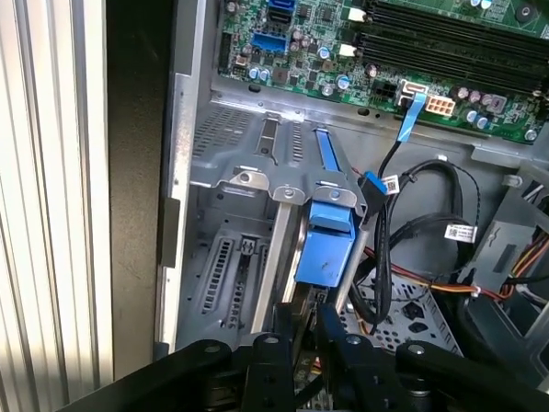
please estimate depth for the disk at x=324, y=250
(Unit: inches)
That's 6.2in.
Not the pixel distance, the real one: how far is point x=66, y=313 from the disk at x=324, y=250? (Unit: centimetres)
Roughly 35.1cm in a straight line.
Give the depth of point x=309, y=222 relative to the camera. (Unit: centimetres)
Looks like 14.8cm.
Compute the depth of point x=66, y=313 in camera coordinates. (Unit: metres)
It's 0.388m away.
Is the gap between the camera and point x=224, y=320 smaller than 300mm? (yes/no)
yes
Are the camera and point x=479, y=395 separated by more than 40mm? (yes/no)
yes
